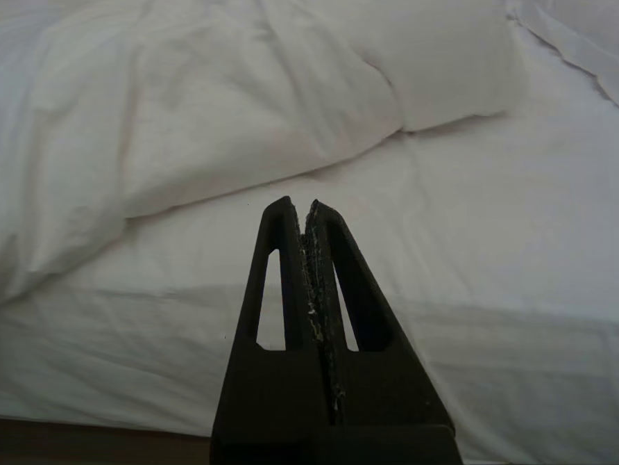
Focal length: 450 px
Q1. How far is the bare sheet seen at (x=519, y=226) from me, looking through this camera? Use centimeters. Don't guess: give 'not visible' if it isn't shown.
A1. approximately 46.1 centimeters

Q2. Estimate the distance from the camera to the point at (x=556, y=102). Use centimeters.
A2. approximately 68.7 centimeters

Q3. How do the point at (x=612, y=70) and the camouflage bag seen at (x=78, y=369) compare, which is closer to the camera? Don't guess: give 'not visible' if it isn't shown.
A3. not visible

